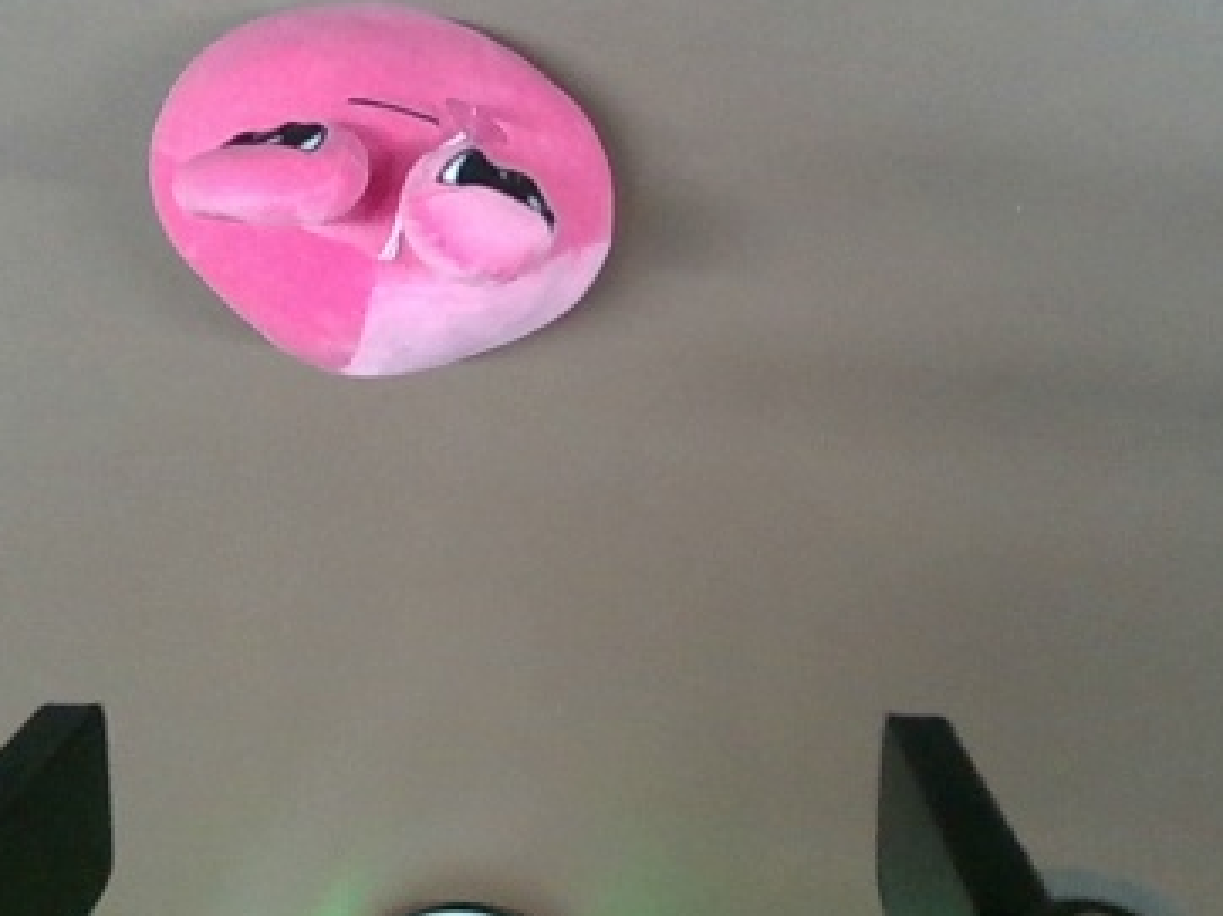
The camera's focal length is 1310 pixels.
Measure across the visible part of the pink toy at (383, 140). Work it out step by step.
True size ~ 14.2 cm
Edge pixels: (383, 8), (383, 373)
Size in the image = 373 - 8 = 365 px
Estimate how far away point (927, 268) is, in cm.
59.8
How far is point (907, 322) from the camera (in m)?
0.605
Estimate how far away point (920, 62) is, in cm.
57.4
